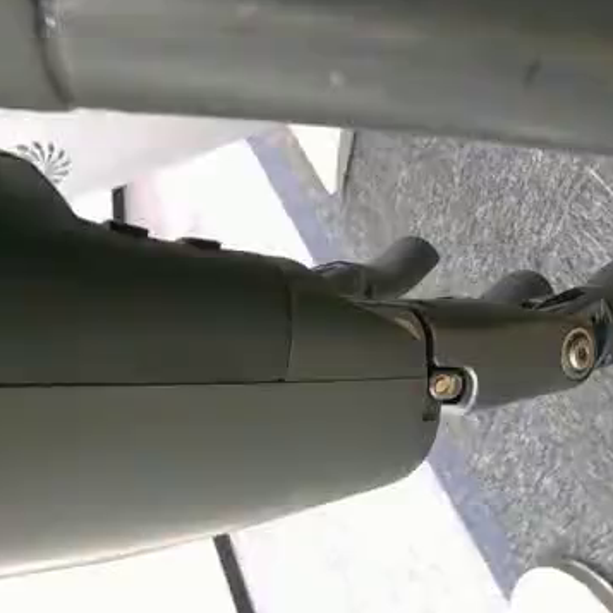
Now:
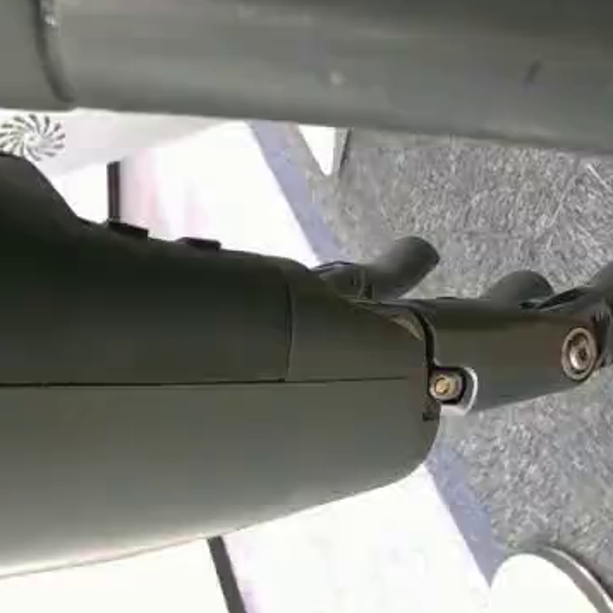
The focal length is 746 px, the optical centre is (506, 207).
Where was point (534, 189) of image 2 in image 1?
[539, 198]
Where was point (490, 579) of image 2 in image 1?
[508, 594]
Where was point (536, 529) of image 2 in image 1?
[553, 542]
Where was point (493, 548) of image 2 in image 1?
[511, 562]
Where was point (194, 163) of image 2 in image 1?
[199, 187]
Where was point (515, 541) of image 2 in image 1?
[533, 554]
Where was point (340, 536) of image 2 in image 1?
[356, 556]
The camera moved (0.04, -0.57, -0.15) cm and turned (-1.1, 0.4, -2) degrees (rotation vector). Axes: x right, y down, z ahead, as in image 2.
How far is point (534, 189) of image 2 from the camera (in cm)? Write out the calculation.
In image 1: (539, 198)
Lens distortion: small
Without the rotation = (539, 198) rotated by (1.1, -0.4, 2) degrees = (534, 185)
Shift in y = 185 - 189 = -4 px, too small to triangulate
Depth by eye ≈ 89.6 cm
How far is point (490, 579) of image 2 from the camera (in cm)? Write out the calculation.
In image 1: (508, 594)
Lens distortion: small
Without the rotation = (508, 594) rotated by (1.1, -0.4, 2) degrees = (490, 576)
Shift in y = 576 - 579 = -3 px, too small to triangulate
Depth by eye ≈ 107.7 cm
